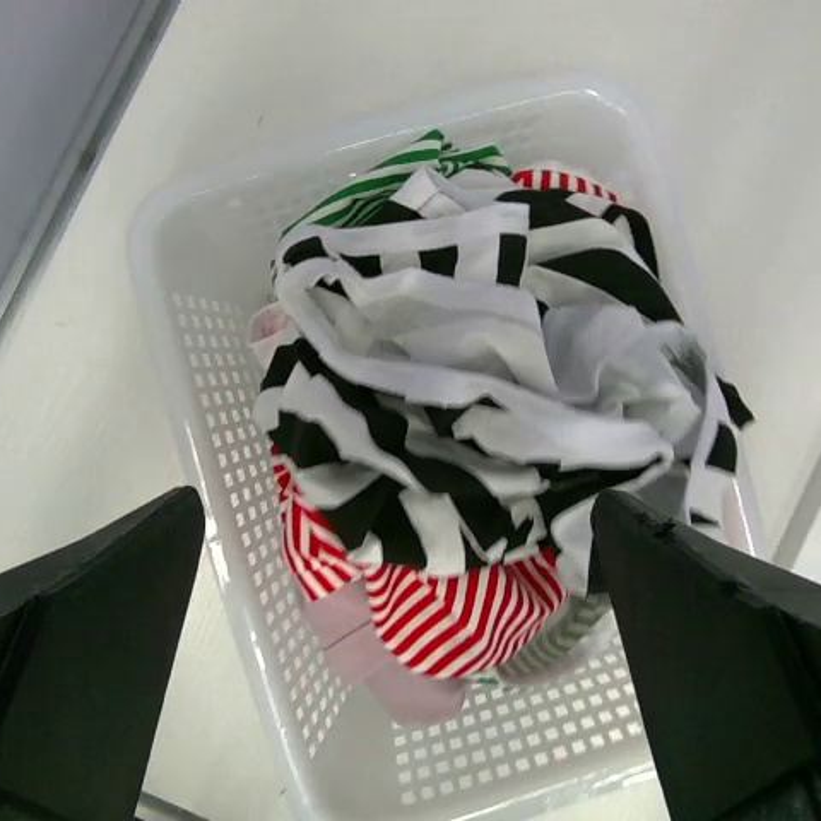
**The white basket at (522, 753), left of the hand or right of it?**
right

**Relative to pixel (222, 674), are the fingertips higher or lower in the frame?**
higher

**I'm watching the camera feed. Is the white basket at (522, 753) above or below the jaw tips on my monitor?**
below

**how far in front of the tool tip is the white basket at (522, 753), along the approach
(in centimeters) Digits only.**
1.0

